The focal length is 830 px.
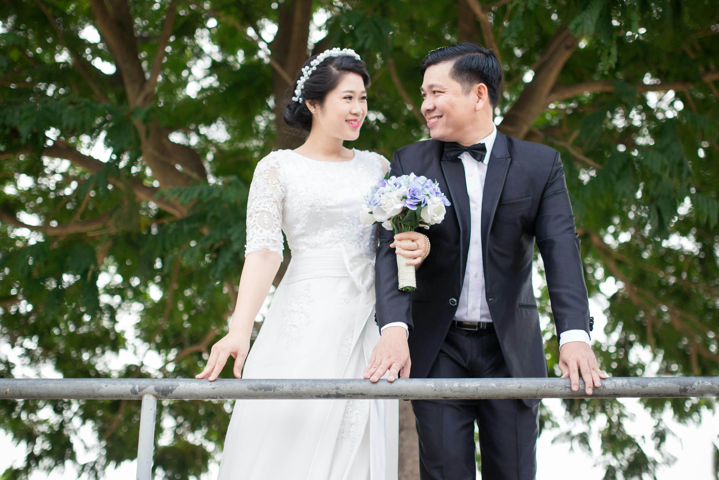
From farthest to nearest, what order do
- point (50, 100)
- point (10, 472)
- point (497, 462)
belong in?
1. point (10, 472)
2. point (50, 100)
3. point (497, 462)

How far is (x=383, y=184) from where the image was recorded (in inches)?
117

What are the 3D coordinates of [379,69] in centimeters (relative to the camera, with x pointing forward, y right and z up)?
(590, 14, 121)

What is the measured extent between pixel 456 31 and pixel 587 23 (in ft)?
7.60

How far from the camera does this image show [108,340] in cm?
866

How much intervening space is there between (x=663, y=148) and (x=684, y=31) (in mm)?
996

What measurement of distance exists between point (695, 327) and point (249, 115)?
16.2 feet

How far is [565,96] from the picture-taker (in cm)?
671

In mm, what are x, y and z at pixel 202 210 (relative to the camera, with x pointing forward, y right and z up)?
(5607, -1072, 204)

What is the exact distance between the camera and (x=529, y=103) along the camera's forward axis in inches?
251

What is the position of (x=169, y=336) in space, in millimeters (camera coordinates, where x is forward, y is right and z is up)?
(8919, -2079, -1054)

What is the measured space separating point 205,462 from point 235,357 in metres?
6.69

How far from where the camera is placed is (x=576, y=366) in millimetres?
2413

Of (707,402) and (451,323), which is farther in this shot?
(707,402)

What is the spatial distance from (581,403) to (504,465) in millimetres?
6767

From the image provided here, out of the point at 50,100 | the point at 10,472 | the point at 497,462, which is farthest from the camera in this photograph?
the point at 10,472

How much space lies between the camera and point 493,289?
282 cm

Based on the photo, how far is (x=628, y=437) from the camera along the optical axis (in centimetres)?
886

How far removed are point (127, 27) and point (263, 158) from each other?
11.6 ft

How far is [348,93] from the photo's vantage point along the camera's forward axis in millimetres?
3481

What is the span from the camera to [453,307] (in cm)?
281

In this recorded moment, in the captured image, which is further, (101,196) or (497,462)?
(101,196)

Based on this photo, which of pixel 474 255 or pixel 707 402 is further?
pixel 707 402
